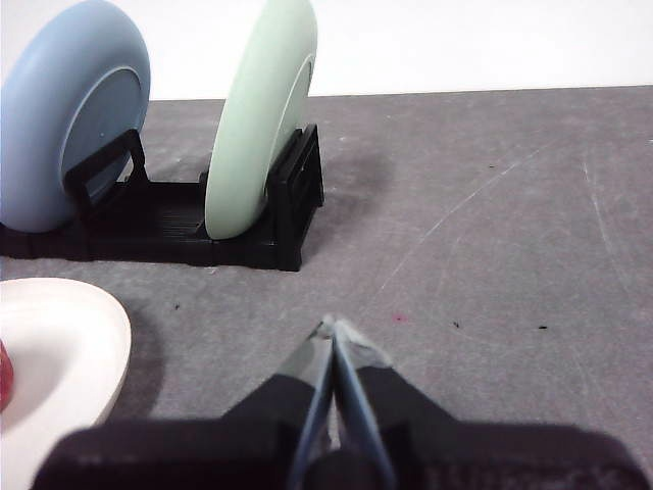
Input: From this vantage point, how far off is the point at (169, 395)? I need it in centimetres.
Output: Around 26.9 centimeters
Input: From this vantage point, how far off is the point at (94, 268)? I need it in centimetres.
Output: Around 38.3 centimeters
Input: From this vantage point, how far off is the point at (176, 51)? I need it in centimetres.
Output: Around 76.6 centimeters
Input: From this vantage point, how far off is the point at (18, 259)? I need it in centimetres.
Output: Around 40.1 centimeters
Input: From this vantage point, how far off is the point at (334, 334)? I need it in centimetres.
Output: Around 11.7 centimeters
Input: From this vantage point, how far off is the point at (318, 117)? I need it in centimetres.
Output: Around 66.9 centimeters
